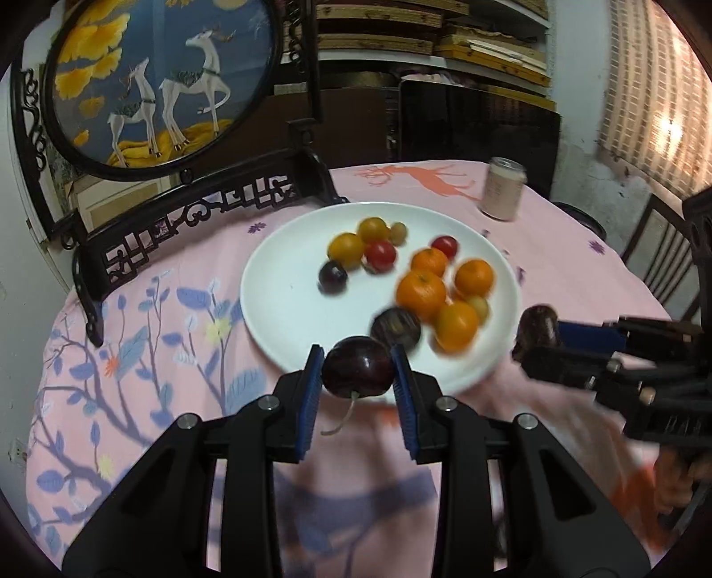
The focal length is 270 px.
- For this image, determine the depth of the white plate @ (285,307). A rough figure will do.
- 24 centimetres
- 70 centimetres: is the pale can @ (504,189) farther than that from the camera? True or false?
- False
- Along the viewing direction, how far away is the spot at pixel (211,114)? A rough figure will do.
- 24 centimetres
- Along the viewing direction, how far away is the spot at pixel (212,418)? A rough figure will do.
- 16 centimetres
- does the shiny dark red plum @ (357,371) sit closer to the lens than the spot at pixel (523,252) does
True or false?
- True
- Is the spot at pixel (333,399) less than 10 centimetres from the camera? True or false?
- False
